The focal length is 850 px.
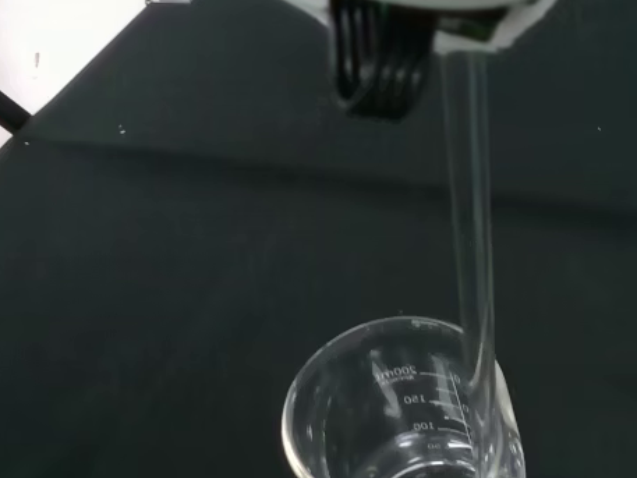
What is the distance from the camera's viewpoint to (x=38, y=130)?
0.604m

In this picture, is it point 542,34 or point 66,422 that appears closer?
point 66,422

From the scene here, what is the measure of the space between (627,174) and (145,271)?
257mm

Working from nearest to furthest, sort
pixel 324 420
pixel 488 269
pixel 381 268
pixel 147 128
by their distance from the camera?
pixel 324 420 < pixel 488 269 < pixel 381 268 < pixel 147 128

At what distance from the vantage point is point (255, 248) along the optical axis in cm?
45.7

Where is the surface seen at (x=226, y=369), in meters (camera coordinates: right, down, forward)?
(-0.044, 0.062, 0.404)

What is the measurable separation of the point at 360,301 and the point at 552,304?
0.294ft

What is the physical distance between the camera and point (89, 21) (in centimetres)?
230.3

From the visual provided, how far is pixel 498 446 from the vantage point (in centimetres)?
24.6

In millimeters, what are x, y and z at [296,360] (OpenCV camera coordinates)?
(-10, 57, 396)

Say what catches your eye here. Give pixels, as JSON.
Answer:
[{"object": "glass rod", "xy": [470, 216]}, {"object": "beaker", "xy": [407, 452]}]

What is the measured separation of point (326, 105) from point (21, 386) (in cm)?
24.3

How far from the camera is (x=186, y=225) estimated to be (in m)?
0.487

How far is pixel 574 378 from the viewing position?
35.1 cm

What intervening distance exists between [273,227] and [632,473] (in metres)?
0.224

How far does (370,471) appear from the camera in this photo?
1.007ft

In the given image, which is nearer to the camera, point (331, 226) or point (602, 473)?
point (602, 473)

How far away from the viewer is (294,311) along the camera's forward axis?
41.8 cm
